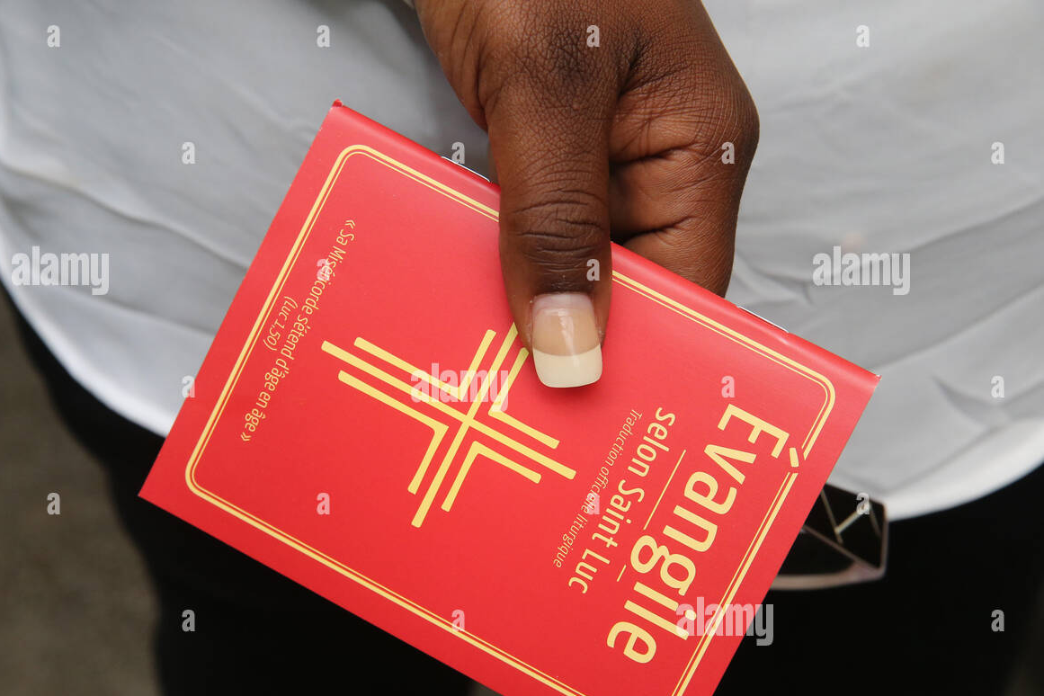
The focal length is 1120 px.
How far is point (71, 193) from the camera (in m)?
0.28
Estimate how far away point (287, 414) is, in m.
0.24
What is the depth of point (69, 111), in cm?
27.2
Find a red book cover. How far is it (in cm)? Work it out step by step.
Location: (498, 459)
Opposite edges: (229, 307), (767, 588)
Size in the image = sqrt((767 - 229)^2 + (588 - 307)^2) = 607 px
Actual size ≈ 13.0 cm
Distance = focal length * actual size / size in the image = 1120 * 13.0 / 607 = 24.0 cm
